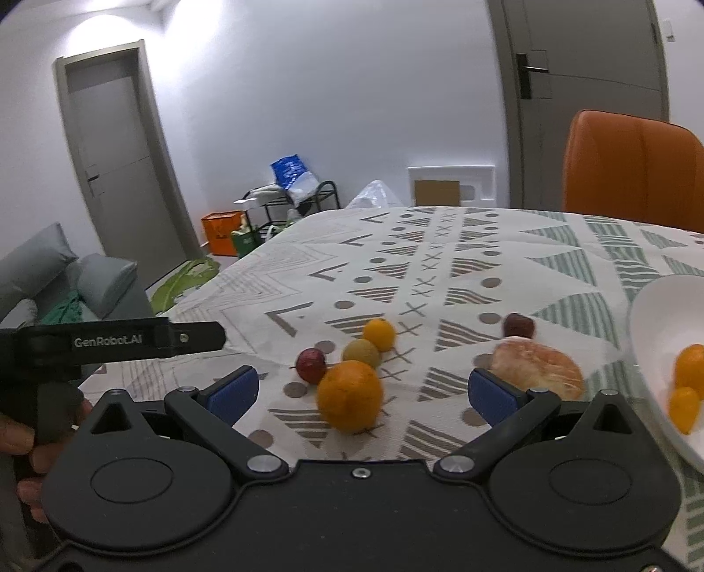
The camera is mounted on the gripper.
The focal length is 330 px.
Comparing the surface at (268,219) with the surface at (122,273), the nearer to the camera is the surface at (122,273).
From the viewpoint of this photo, the surface at (199,189) is 2.46 m away.
Depth comparison of the surface at (479,167) and the surface at (578,182): the farther is the surface at (479,167).
The surface at (325,58) is at a depth of 1.50 m.
The camera is separated from the surface at (185,230) by 2.46 m.
